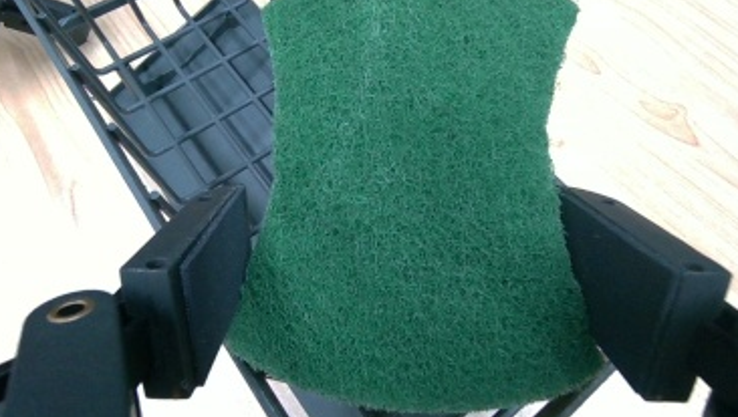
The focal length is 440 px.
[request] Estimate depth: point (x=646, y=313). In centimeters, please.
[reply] 7.2
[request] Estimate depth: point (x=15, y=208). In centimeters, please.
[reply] 21.3
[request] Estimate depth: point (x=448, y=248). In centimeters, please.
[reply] 8.3
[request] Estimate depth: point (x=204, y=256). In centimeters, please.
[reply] 7.5
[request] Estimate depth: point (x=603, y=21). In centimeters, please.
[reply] 28.3
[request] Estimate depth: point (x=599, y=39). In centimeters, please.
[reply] 27.6
